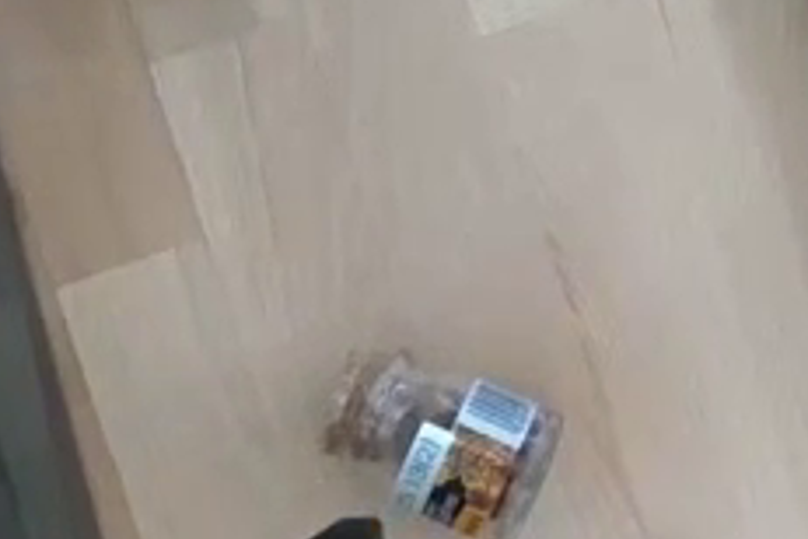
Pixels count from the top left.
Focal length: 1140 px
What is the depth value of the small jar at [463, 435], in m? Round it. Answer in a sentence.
The small jar at [463, 435] has a depth from the camera of 0.30 m.

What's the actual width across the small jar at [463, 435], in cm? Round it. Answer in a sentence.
The width of the small jar at [463, 435] is 4 cm.

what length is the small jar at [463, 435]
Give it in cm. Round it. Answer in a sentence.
The longest side of the small jar at [463, 435] is approximately 6 cm.

